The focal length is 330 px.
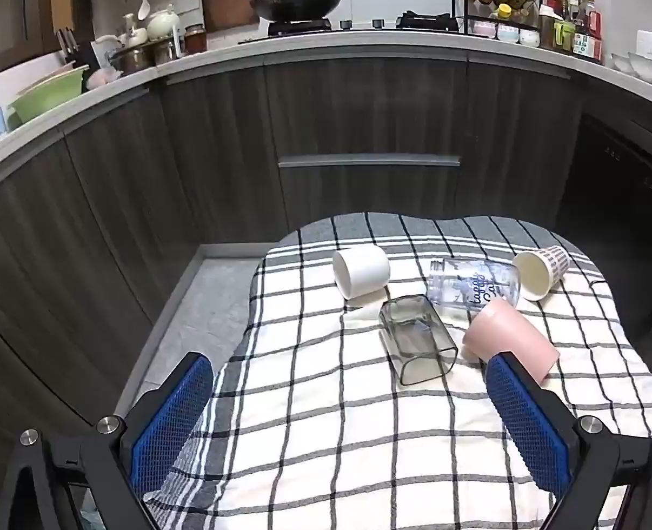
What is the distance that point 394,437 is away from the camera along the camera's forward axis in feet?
1.015

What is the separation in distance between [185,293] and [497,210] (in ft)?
3.993

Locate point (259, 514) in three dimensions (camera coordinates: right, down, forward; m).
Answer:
(-0.069, 0.242, 0.253)

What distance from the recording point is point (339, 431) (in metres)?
0.322

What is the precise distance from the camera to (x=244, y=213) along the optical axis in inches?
47.76

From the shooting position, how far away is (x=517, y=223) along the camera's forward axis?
0.581m

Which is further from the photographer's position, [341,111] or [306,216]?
[306,216]

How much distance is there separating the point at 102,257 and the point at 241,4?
4.016 ft

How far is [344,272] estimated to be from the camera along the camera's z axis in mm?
447

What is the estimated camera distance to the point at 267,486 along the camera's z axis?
0.909ft

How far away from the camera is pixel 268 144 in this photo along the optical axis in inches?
40.37

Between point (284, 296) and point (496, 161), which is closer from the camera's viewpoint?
point (284, 296)

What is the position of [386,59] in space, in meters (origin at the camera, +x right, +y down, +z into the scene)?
(0.164, -0.584, 0.805)

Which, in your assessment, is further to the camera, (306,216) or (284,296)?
(306,216)

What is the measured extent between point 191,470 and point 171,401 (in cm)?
29.5

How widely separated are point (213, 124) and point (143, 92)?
27.2cm

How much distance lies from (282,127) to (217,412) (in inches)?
34.51

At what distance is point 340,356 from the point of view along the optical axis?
40.0cm

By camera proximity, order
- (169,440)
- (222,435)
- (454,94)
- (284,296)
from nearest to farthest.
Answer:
(169,440) → (222,435) → (284,296) → (454,94)

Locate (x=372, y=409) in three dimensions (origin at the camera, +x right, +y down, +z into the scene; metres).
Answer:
(0.050, 0.159, 0.340)

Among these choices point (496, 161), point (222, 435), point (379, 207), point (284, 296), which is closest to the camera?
point (222, 435)

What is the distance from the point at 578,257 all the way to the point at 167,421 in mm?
655

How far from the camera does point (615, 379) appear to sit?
11.62 inches
